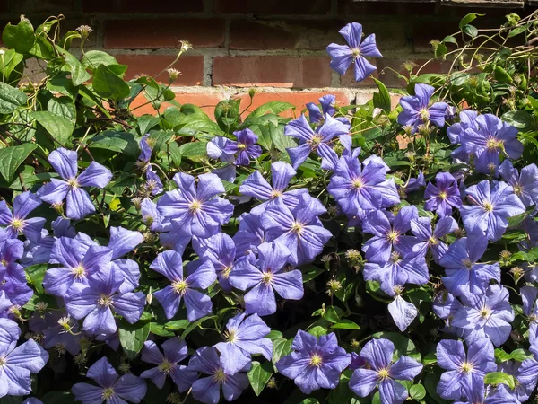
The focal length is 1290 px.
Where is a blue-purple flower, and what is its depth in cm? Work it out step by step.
Location: (267, 279)
Edges: (245, 302), (290, 256)
Size in the image = sqrt((290 - 245)^2 + (302 - 256)^2) = 64 px
Real size ≈ 8.9 cm
Distance from the camera = focal length * real size / size in the image = 1290 * 8.9 / 64 = 179.4 cm
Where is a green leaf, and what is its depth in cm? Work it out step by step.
Location: (55, 125)
Edges: (32, 112), (70, 136)
Size in the image = sqrt((70 - 32)^2 + (136 - 112)^2) = 45 px
Real size ≈ 6.8 cm
Distance from the camera = focal length * real size / size in the image = 1290 * 6.8 / 45 = 194.9 cm
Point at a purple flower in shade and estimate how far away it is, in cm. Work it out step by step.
Location: (103, 303)
Edges: (65, 304), (144, 300)
Size in the image = sqrt((144 - 65)^2 + (304 - 300)^2) = 79 px
Real size ≈ 10.9 cm
Distance from the camera = focal length * real size / size in the image = 1290 * 10.9 / 79 = 178.0 cm
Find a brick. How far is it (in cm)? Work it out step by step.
Location: (163, 33)
Edges: (105, 34), (223, 31)
Size in the image = sqrt((223 - 105)^2 + (34 - 31)^2) = 118 px
Real size ≈ 21.5 cm
Distance from the camera = focal length * real size / size in the image = 1290 * 21.5 / 118 = 235.0 cm
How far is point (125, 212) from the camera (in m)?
1.924
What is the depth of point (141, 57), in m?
2.327
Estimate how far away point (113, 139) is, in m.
1.968
